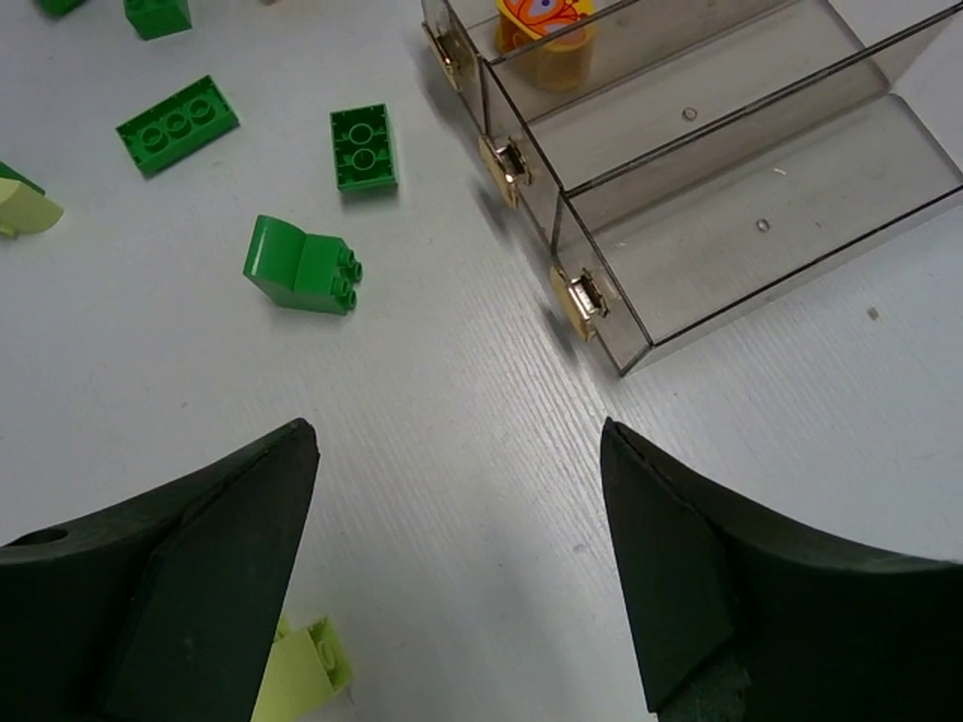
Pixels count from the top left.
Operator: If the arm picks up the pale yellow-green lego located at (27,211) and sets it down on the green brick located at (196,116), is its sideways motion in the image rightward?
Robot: yes
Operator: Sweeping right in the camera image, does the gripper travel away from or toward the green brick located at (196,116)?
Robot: away from
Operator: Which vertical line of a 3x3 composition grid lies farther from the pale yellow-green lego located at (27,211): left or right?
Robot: right
